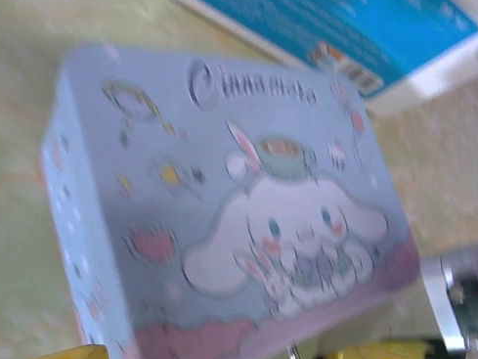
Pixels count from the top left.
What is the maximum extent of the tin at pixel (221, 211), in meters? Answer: About 0.184 meters, I think.
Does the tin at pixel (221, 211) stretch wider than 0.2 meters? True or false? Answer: false
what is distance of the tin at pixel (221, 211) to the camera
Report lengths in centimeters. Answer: The camera is 15.3 centimeters from the tin at pixel (221, 211).
